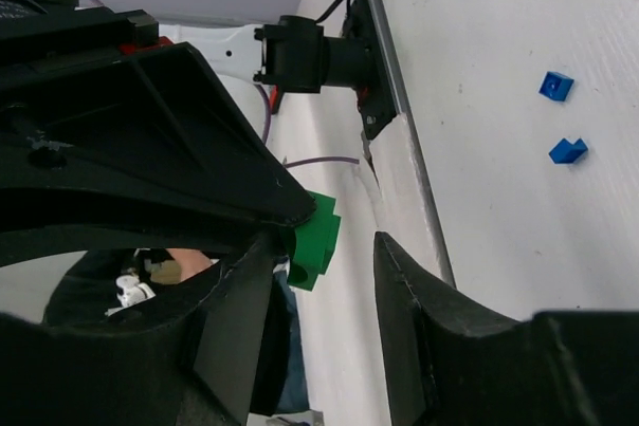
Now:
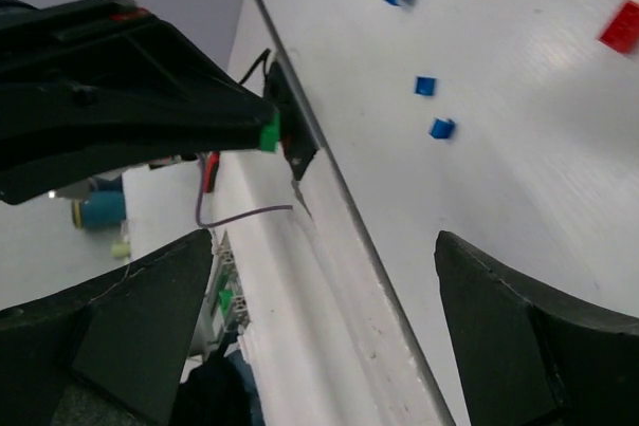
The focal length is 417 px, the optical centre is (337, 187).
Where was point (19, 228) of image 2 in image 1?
hidden
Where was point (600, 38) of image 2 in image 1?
out of view
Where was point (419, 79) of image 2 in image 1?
[549, 76]
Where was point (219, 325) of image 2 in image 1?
hidden
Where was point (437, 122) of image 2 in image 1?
[562, 141]
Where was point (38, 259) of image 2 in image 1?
hidden
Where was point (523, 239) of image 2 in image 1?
out of view
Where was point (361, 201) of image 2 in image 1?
[439, 189]
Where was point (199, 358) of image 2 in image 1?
hidden
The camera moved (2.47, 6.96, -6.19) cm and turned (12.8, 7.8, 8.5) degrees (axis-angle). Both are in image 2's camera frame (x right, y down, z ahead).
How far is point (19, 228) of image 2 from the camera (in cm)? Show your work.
In image 1: hidden, so can't triangulate
Estimated depth ~ 258.8 cm
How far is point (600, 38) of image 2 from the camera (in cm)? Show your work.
In image 1: out of view, so can't triangulate
Estimated depth ~ 23.5 cm
